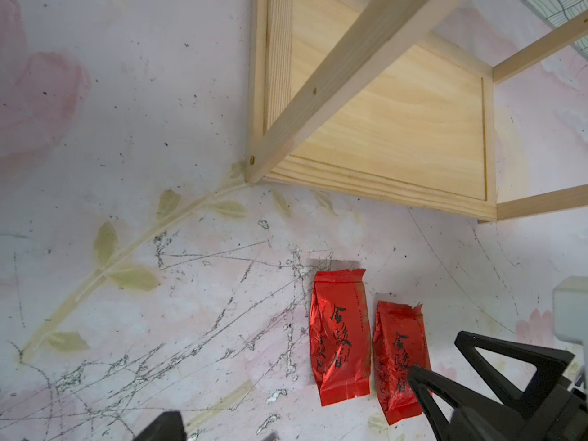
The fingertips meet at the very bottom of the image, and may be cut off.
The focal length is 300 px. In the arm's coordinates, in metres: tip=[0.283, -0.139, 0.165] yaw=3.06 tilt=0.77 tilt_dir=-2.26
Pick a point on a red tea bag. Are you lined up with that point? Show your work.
Red tea bag: pixel (338, 307)
Where the gripper would land if lowered straight down: (220, 355)
Error right in the picture ≈ 0.092 m
Error up in the picture ≈ 0.033 m
Picture right, in the arm's axes = (cos(yaw), sin(yaw)) = (cos(3.06), sin(3.06)) = (-0.997, 0.082)
Picture up, in the arm's axes = (-sin(yaw), cos(yaw)) = (-0.082, -0.997)
Move = error right × picture right + error up × picture up = 0.092 × (-0.997, 0.082) + 0.033 × (-0.082, -0.997) = (-0.094, -0.025) m
Target = tip + move = (0.283, -0.139) + (-0.094, -0.025) = (0.189, -0.164) m
Distance to move = √((-0.094)² + (-0.025)²) = 0.097 m
Lined up (within 0.02 m)? 0.097 ≥ 0.02, so no
